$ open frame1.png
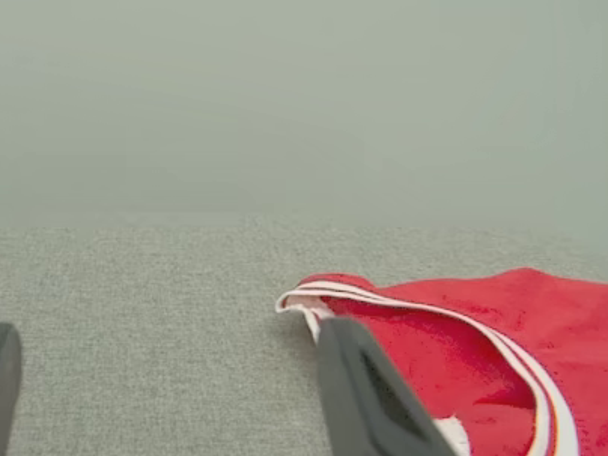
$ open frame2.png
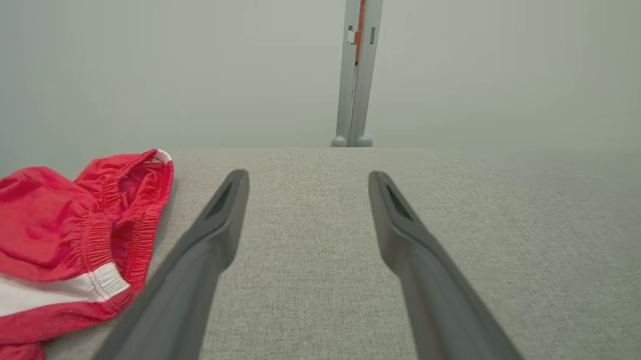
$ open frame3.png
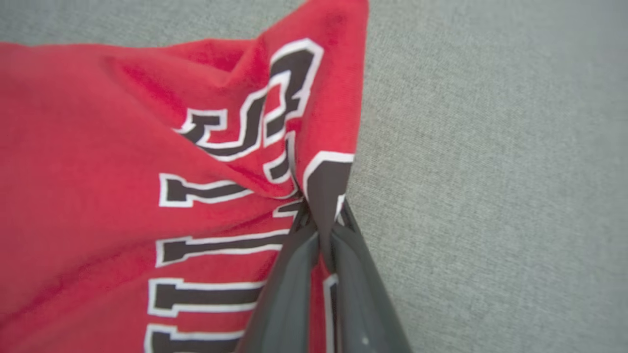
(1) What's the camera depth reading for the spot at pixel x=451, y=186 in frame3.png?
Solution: 5.1 in.
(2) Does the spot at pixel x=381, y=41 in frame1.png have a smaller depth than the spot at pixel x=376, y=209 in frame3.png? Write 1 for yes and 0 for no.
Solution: 0
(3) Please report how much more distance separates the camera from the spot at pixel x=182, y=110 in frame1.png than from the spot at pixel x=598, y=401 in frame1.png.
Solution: 18.2 in.
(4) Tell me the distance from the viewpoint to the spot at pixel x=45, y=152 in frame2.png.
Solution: 27.0 in.
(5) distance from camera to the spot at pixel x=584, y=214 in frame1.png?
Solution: 36.6 in.
